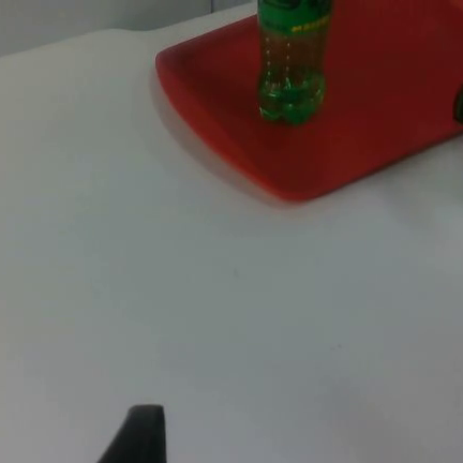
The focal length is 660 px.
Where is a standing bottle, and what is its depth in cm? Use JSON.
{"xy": [294, 64], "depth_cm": 56.2}
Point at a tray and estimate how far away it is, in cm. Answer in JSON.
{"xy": [370, 128], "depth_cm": 59.9}
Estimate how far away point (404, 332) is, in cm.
46.3
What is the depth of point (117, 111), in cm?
64.8
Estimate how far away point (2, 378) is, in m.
0.46
